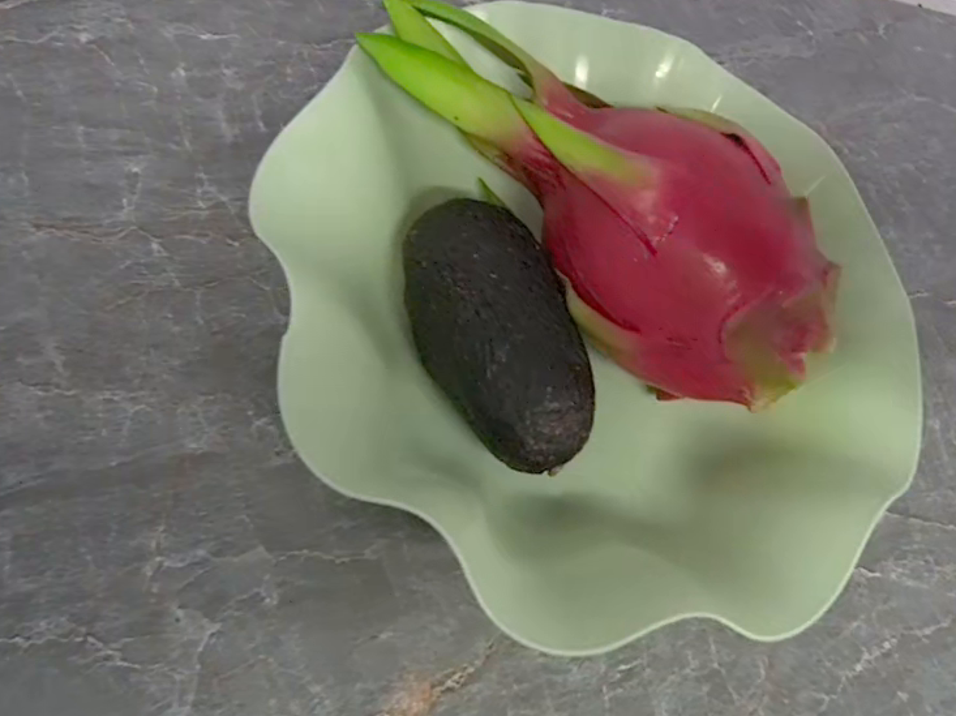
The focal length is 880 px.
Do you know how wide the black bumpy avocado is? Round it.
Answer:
2 inches
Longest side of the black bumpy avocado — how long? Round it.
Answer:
4 inches
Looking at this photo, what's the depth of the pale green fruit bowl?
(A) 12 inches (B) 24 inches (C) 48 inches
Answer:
A
